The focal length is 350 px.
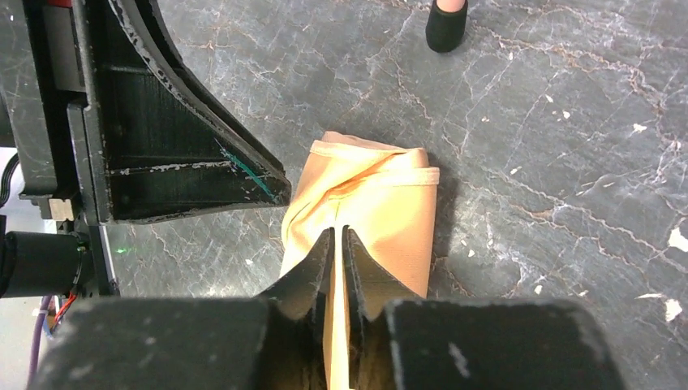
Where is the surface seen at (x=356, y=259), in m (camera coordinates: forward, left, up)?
(0.106, -0.004, -0.019)

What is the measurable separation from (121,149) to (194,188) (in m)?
0.033

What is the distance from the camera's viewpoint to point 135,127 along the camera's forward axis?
0.142m

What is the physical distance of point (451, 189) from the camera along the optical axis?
0.178 metres

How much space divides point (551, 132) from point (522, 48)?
0.151ft

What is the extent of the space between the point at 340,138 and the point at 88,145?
119 mm

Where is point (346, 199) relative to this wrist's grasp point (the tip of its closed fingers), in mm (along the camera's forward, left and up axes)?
(33, -4, 15)

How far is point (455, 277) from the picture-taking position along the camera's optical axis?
169mm

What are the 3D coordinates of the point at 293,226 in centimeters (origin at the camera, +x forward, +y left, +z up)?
(19.6, 2.7, -1.7)

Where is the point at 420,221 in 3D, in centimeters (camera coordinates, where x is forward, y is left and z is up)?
(16.8, -3.7, -1.2)

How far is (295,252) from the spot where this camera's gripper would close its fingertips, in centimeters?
5.4

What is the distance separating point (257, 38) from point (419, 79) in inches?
6.20

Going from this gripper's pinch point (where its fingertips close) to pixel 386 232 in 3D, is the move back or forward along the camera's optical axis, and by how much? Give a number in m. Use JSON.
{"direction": "forward", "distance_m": 0.019}

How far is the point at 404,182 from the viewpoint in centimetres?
16.9

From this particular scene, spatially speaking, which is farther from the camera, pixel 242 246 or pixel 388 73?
pixel 242 246

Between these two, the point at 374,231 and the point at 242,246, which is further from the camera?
the point at 242,246

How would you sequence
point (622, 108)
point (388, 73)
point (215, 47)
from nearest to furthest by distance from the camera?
point (622, 108) → point (388, 73) → point (215, 47)

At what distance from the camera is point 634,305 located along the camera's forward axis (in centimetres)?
13.2

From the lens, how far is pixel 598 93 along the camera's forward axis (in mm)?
150

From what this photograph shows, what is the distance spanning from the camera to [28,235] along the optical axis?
1.103 ft

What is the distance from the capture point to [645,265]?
132 mm

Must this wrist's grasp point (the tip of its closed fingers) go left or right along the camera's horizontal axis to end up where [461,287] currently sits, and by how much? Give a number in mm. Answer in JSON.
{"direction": "right", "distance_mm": 58}

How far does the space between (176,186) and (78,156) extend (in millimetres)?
39

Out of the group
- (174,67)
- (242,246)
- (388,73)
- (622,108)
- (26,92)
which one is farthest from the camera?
(242,246)

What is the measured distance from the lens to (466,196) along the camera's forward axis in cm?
17.3

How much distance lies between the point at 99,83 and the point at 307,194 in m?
0.102

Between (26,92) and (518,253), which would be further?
(518,253)
